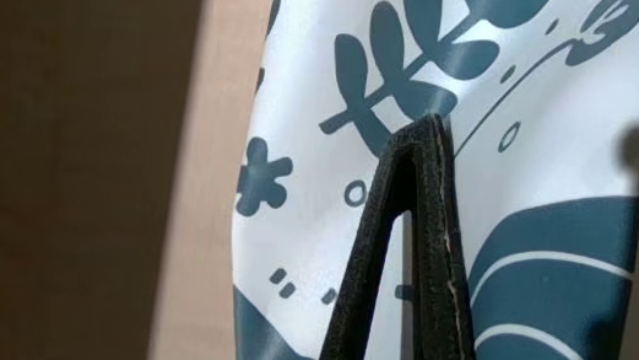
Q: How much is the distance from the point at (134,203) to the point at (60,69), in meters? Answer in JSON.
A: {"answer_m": 0.050}
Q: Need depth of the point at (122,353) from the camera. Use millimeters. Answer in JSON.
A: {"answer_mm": 221}
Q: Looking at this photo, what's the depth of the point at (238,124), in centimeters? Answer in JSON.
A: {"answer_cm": 20.0}
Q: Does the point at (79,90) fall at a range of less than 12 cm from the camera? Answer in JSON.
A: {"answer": false}
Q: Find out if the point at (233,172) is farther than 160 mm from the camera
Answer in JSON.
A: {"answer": true}
